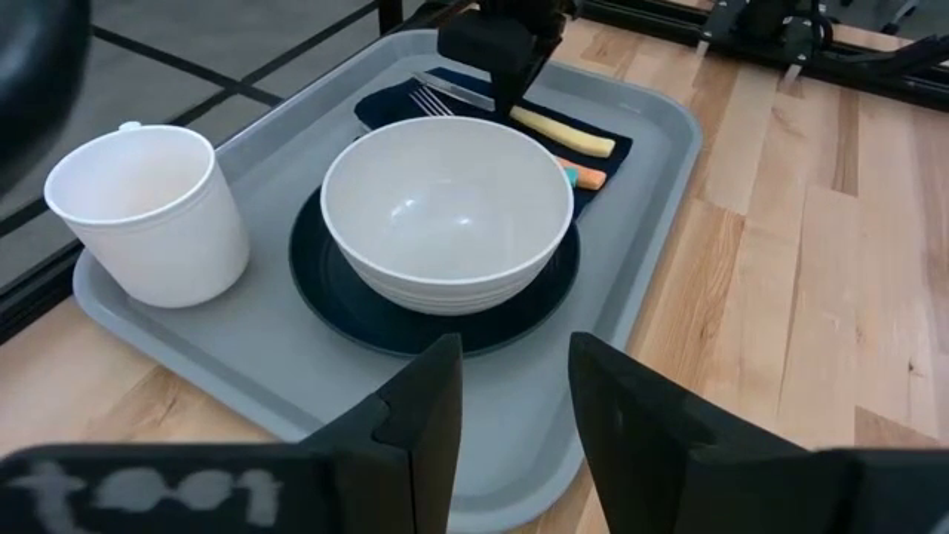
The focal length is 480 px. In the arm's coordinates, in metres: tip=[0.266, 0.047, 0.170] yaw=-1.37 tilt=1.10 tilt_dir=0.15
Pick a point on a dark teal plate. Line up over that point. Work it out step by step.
Dark teal plate: pixel (334, 303)
Where the gripper would land: below the image
Offset right in the image ≈ -0.088 m
Offset up in the image ≈ 0.132 m
Image right, in the arm's axes = (cos(yaw), sin(yaw)) = (cos(-1.37), sin(-1.37)) = (0.199, -0.980)
Image up, in the arm's axes = (-sin(yaw), cos(yaw)) = (0.980, 0.199)
Move = offset right × image right + offset up × image up = -0.088 × (0.199, -0.980) + 0.132 × (0.980, 0.199) = (0.112, 0.113) m
New position = tip + move = (0.266, 0.047) + (0.112, 0.113) = (0.378, 0.160) m
Distance to move = √(0.112² + 0.113²) = 0.159 m
Already lined up (within 0.02 m)? 0.159 ≥ 0.02, so no
